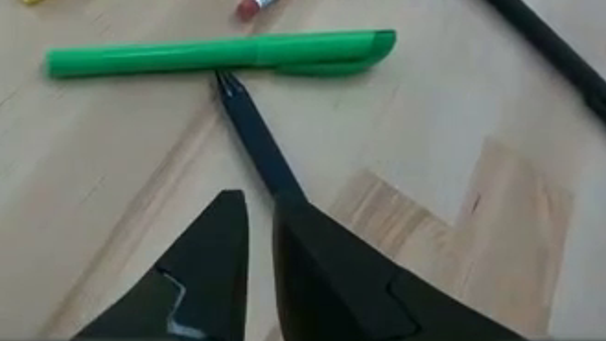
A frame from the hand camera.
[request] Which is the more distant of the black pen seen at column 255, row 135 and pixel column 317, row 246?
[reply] Of the black pen seen at column 255, row 135 and pixel column 317, row 246, the one with the larger depth is the black pen seen at column 255, row 135.
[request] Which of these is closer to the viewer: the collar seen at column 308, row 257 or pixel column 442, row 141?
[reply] This photo doesn't show any collar.
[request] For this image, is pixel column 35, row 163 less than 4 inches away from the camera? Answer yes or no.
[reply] No.
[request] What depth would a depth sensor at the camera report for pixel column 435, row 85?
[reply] Pixel column 435, row 85 lies at roughly 10.3 inches from the camera.
